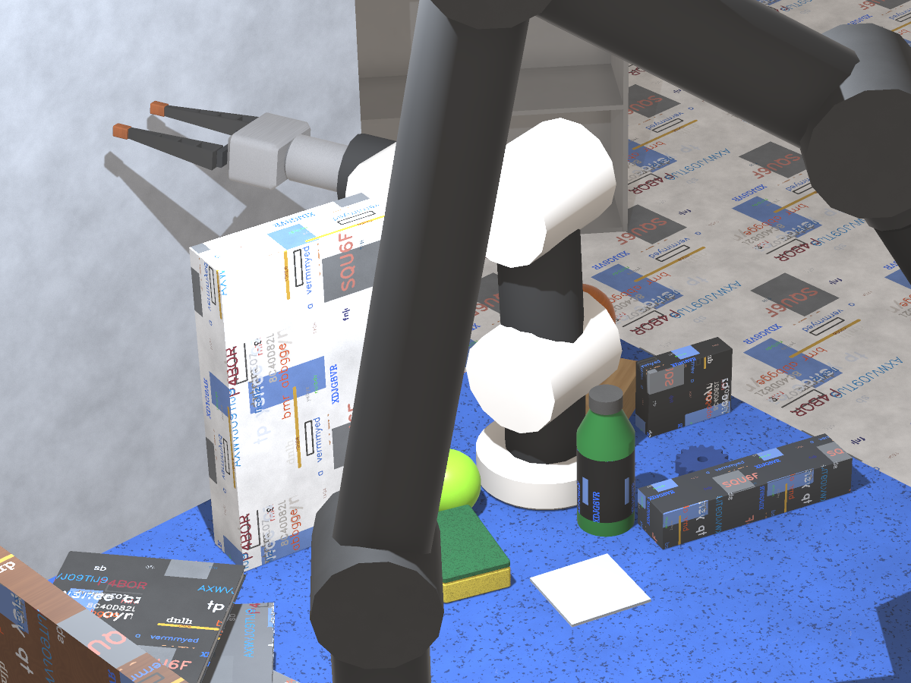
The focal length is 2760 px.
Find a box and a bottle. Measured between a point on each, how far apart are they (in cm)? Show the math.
Box: at (744, 491), depth: about 245.7 cm
Bottle: at (606, 465), depth: about 242.8 cm
Offset in the image plane: about 12.7 cm
Depth offset = 245.7 - 242.8 = 2.9 cm
Straight-line distance = sqrt(offset in the image plane^2 + depth offset^2) = sqrt(12.7^2 + 2.9^2) = 13.0 cm
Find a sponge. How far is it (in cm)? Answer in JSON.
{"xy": [470, 555], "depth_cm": 239.9}
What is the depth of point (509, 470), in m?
2.500
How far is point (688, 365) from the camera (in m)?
2.586
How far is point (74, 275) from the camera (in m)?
2.787
